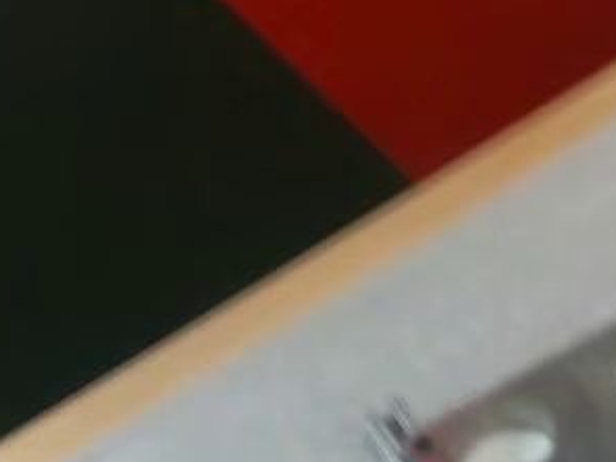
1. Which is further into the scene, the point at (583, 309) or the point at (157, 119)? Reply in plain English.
The point at (157, 119) sits farther back.
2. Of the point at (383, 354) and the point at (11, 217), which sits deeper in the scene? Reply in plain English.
Probably the point at (11, 217).
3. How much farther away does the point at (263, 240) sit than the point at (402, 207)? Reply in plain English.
That's about 352 mm.
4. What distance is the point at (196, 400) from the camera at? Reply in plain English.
Approximately 766 mm.
